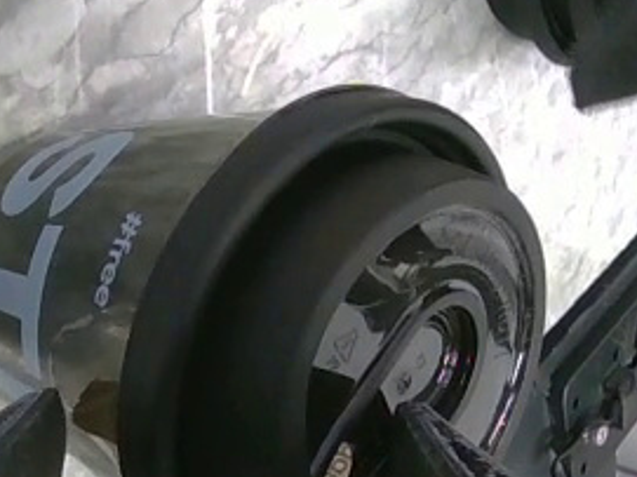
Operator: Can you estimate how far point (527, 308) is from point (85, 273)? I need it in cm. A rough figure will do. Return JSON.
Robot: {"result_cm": 8}
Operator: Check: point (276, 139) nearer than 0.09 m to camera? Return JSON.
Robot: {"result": false}
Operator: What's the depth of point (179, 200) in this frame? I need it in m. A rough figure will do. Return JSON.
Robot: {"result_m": 0.14}
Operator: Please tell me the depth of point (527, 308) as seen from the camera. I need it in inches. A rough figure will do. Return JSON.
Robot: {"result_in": 7}
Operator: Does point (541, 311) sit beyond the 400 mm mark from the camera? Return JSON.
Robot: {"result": false}
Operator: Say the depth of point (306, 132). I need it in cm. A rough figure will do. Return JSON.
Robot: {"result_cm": 13}
